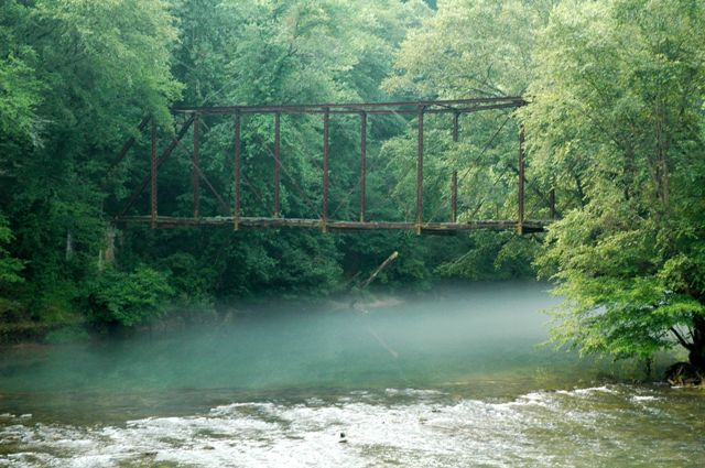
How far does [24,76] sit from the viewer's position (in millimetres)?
24656

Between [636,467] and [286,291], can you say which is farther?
[286,291]

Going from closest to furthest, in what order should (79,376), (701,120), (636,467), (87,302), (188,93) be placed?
(636,467) → (701,120) → (79,376) → (87,302) → (188,93)

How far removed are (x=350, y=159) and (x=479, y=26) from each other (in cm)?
1051

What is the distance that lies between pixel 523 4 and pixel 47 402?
27099 mm

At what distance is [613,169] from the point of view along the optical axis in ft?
63.0

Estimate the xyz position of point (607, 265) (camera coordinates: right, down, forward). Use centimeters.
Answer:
(529, 66, 1864)

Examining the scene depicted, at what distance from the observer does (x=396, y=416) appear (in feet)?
52.1

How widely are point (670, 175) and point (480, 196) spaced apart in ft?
43.9

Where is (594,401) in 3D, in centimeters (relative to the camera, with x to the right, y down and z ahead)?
(451, 312, 1675)

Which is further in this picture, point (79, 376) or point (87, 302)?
point (87, 302)

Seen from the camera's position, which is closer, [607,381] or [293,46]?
[607,381]

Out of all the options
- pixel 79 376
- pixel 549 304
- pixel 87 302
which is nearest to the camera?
pixel 79 376

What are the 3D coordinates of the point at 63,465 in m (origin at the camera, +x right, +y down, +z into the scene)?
(-3.96, 3.17, 12.31)

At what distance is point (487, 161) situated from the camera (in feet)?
103

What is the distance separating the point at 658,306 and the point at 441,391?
188 inches

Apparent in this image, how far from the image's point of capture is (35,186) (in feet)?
87.8

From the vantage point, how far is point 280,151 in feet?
113

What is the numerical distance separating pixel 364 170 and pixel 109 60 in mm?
9510

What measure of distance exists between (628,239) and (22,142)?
1730cm

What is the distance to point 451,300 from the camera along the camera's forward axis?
46.2 meters

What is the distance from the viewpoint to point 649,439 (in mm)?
13539

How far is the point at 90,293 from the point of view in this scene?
94.3 feet
